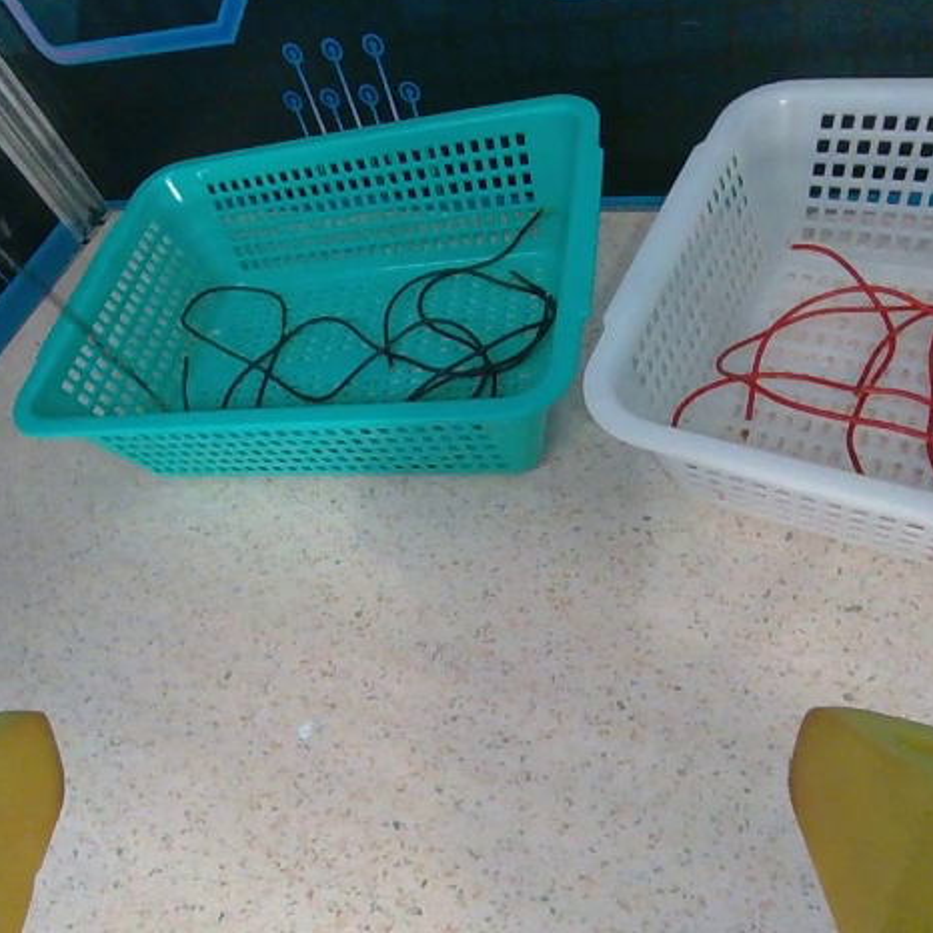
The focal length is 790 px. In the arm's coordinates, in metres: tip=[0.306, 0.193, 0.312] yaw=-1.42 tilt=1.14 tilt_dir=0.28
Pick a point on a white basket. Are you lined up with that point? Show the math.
White basket: pixel (647, 353)
Going straight down, the gripper lands: below the picture
Error right in the picture ≈ 0.059 m
Error up in the picture ≈ 0.250 m
Picture right, in the arm's axes = (cos(yaw), sin(yaw)) = (cos(-1.42), sin(-1.42)) = (0.150, -0.989)
Picture up, in the arm's axes = (-sin(yaw), cos(yaw)) = (0.989, 0.150)
Move = error right × picture right + error up × picture up = 0.059 × (0.150, -0.989) + 0.250 × (0.989, 0.150) = (0.256, -0.021) m
Target = tip + move = (0.306, 0.193) + (0.256, -0.021) = (0.562, 0.172) m
Length of the move = √(0.256² + (-0.021)²) = 0.257 m
Lined up (within 0.02 m)? 0.257 ≥ 0.02, so no
